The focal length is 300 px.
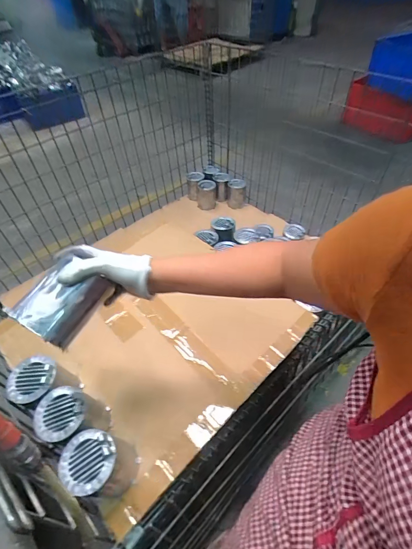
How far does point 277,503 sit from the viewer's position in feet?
1.284

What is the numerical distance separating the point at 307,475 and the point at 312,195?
1.256 metres

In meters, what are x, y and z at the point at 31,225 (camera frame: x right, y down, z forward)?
(-0.640, -0.179, 1.114)

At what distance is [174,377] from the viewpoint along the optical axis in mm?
658

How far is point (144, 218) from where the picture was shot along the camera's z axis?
1422mm

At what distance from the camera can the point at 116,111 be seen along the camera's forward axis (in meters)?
1.134

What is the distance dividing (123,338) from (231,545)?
44.1cm

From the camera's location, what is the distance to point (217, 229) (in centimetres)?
103.3

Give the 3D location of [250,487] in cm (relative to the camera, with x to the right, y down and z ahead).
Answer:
(13.5, 64.6, 92.3)

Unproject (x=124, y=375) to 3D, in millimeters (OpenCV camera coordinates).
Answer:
(-180, 222, 672)

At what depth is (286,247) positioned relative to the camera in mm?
414

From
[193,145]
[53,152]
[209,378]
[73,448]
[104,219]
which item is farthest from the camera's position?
[193,145]

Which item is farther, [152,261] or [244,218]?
[244,218]

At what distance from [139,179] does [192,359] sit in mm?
945

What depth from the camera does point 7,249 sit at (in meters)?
1.099

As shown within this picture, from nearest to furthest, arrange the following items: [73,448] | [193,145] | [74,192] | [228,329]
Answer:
[73,448]
[228,329]
[74,192]
[193,145]

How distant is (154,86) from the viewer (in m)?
1.162

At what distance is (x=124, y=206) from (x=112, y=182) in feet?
0.412

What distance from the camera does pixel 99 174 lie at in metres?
1.202

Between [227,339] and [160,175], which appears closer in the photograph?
[227,339]

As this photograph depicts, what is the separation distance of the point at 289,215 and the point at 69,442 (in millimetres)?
1606

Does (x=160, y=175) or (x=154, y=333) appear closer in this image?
(x=154, y=333)
